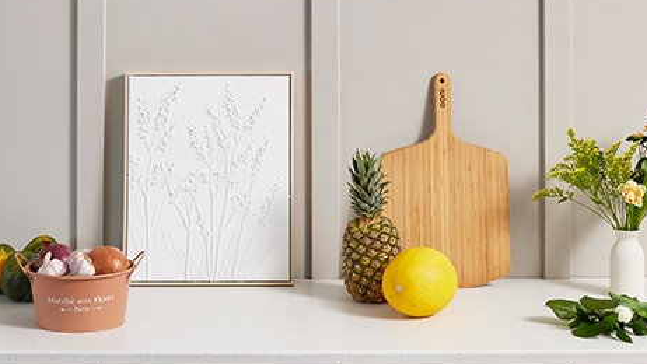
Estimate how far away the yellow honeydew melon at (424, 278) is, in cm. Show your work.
Opposite edges: (381, 282), (458, 282)
Actual size ≈ 17.8 cm
Apparent size = 458 - 381 = 77 px
Focal length ≈ 890 px
Distance from the camera = focal length × actual size / apparent size = 890 × 17.8 / 77 = 205.7 cm
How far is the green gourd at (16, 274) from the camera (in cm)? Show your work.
Opposite edges: (16, 251), (18, 302)
Actual size ≈ 12.7 cm
Apparent size = √((18 - 16)² + (302 - 251)²) = 51 px
Distance from the camera = focal length × actual size / apparent size = 890 × 12.7 / 51 = 221.6 cm
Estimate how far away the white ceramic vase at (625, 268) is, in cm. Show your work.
Opposite edges: (628, 230), (627, 296)
Actual size ≈ 16.5 cm
Apparent size = √((628 - 627)² + (296 - 230)²) = 66 px
Distance from the camera = focal length × actual size / apparent size = 890 × 16.5 / 66 = 222.5 cm
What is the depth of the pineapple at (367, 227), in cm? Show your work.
Opposite edges: (378, 154), (363, 303)
Actual size ≈ 37.2 cm
Apparent size = √((378 - 363)² + (303 - 154)²) = 150 px
Distance from the camera = focal length × actual size / apparent size = 890 × 37.2 / 150 = 220.7 cm
